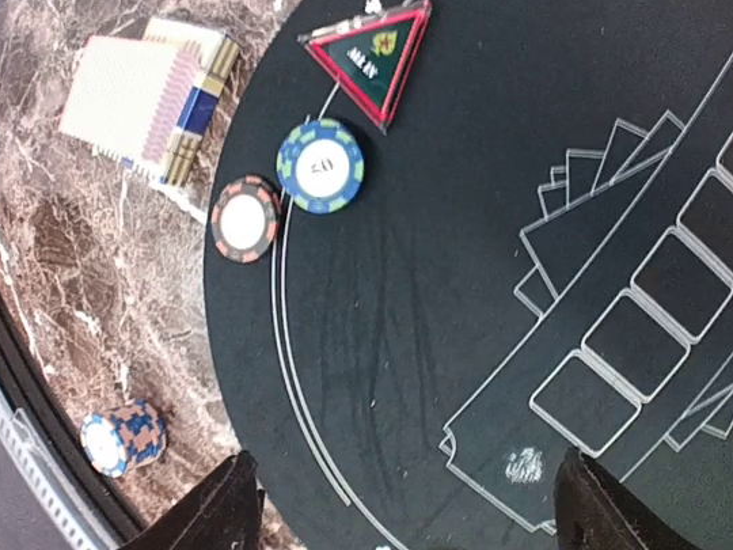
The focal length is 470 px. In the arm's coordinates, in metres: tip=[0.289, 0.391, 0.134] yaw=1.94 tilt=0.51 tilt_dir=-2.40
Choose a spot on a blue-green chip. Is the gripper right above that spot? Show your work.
Blue-green chip: pixel (321, 165)
Going straight down, the gripper lands at: (460, 366)
Gap right in the image ~ -0.064 m
Gap up in the image ~ 0.092 m
Image right, in the arm's axes = (cos(yaw), sin(yaw)) = (cos(1.94), sin(1.94)) = (-0.361, 0.933)
Image up, in the arm's axes = (-sin(yaw), cos(yaw)) = (-0.933, -0.361)
Move = gap right * image right + gap up * image up = -0.064 * (-0.361, 0.933) + 0.092 * (-0.933, -0.361) = (-0.063, -0.093) m
Goal = tip + move = (0.289, 0.391) + (-0.063, -0.093) = (0.226, 0.298) m
Distance to move = sqrt((-0.063)**2 + (-0.093)**2) = 0.112 m
Lined up (within 0.02 m)? 0.112 >= 0.02, so no
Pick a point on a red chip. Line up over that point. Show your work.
Red chip: pixel (246, 220)
Going straight down, the gripper lands at: (460, 366)
Gap right in the image ~ -0.107 m
Gap up in the image ~ 0.068 m
Image right, in the arm's axes = (cos(yaw), sin(yaw)) = (cos(1.94), sin(1.94)) = (-0.361, 0.933)
Image up, in the arm's axes = (-sin(yaw), cos(yaw)) = (-0.933, -0.361)
Move = gap right * image right + gap up * image up = -0.107 * (-0.361, 0.933) + 0.068 * (-0.933, -0.361) = (-0.025, -0.124) m
Goal = tip + move = (0.289, 0.391) + (-0.025, -0.124) = (0.264, 0.267) m
Distance to move = sqrt((-0.025)**2 + (-0.124)**2) = 0.126 m
Lined up to begin with (within 0.02 m)? 0.126 >= 0.02, so no
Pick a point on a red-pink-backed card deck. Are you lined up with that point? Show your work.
Red-pink-backed card deck: pixel (141, 103)
Going straight down, the gripper lands at: (460, 366)
Gap right in the image ~ -0.160 m
Gap up in the image ~ 0.130 m
Image right, in the arm's axes = (cos(yaw), sin(yaw)) = (cos(1.94), sin(1.94)) = (-0.361, 0.933)
Image up, in the arm's axes = (-sin(yaw), cos(yaw)) = (-0.933, -0.361)
Move = gap right * image right + gap up * image up = -0.160 * (-0.361, 0.933) + 0.130 * (-0.933, -0.361) = (-0.064, -0.196) m
Goal = tip + move = (0.289, 0.391) + (-0.064, -0.196) = (0.225, 0.195) m
Distance to move = sqrt((-0.064)**2 + (-0.196)**2) = 0.206 m
Lined up (within 0.02 m)? 0.206 >= 0.02, so no
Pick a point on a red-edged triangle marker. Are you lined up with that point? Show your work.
Red-edged triangle marker: pixel (372, 49)
Going straight down, the gripper lands at: (460, 366)
Gap right in the image ~ -0.041 m
Gap up in the image ~ 0.151 m
Image right, in the arm's axes = (cos(yaw), sin(yaw)) = (cos(1.94), sin(1.94)) = (-0.361, 0.933)
Image up, in the arm's axes = (-sin(yaw), cos(yaw)) = (-0.933, -0.361)
Move = gap right * image right + gap up * image up = -0.041 * (-0.361, 0.933) + 0.151 * (-0.933, -0.361) = (-0.126, -0.093) m
Goal = tip + move = (0.289, 0.391) + (-0.126, -0.093) = (0.163, 0.298) m
Distance to move = sqrt((-0.126)**2 + (-0.093)**2) = 0.157 m
Lined up (within 0.02 m)? 0.157 >= 0.02, so no
